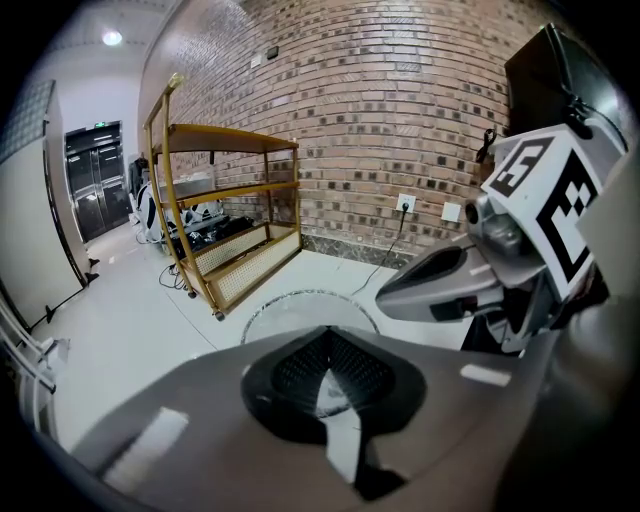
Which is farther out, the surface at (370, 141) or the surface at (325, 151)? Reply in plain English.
Seen from the camera, of the surface at (370, 141) and the surface at (325, 151) the further one is the surface at (325, 151).
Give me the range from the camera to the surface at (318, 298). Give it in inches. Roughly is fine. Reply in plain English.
The camera sees the surface at (318, 298) at a depth of 13 in.
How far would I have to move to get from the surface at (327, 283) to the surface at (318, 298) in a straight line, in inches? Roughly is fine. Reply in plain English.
The distance from the surface at (327, 283) to the surface at (318, 298) is 17 in.
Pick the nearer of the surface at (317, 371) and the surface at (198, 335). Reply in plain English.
Between the surface at (317, 371) and the surface at (198, 335), the one closer to the camera is the surface at (317, 371).
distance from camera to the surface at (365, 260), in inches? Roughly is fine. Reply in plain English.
The range from the camera to the surface at (365, 260) is 36 in.
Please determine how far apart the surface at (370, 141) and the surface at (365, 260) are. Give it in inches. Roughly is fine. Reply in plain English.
The 3D distance between the surface at (370, 141) and the surface at (365, 260) comes to 26 in.
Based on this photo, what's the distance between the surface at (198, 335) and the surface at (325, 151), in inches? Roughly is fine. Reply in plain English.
The distance of the surface at (198, 335) from the surface at (325, 151) is about 41 in.
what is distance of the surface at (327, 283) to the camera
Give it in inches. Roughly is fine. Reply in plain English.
Relative to the camera, the surface at (327, 283) sits at a depth of 29 in.
